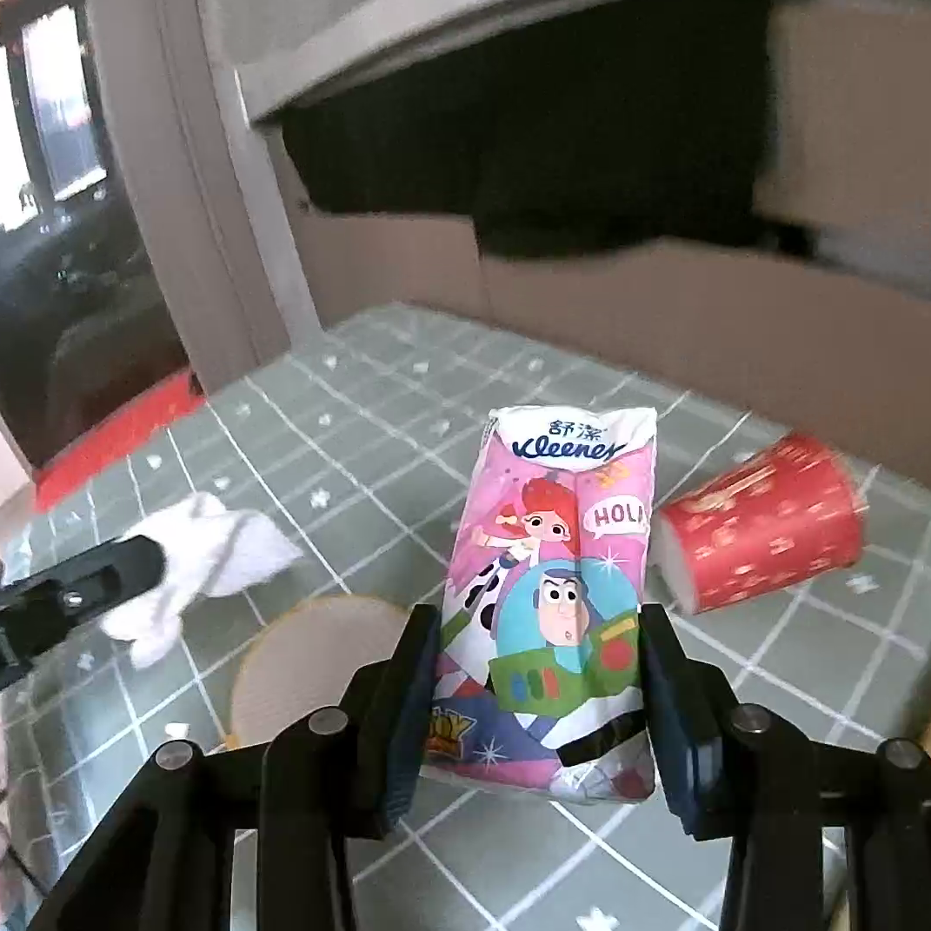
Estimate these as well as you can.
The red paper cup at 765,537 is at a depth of 20.3cm.
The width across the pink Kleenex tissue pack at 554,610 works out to 4.4cm.
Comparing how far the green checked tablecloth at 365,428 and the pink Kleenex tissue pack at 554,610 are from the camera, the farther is the green checked tablecloth.
